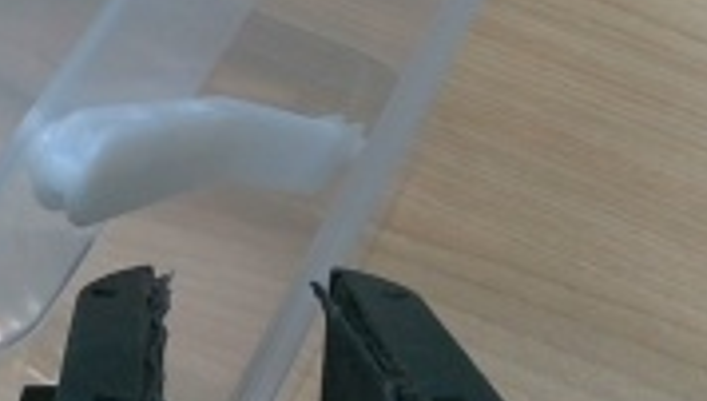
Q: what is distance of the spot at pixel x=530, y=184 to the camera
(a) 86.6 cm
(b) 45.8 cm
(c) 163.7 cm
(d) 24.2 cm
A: d
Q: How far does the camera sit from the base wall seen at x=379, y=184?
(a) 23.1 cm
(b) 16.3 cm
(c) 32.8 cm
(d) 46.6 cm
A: a
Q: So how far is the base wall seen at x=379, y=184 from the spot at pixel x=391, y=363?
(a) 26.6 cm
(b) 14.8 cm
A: b
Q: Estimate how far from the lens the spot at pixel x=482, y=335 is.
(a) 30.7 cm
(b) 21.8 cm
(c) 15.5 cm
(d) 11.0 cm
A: b
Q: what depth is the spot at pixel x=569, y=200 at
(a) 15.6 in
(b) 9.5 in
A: b
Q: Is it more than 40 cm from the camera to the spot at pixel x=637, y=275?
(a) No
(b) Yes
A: a
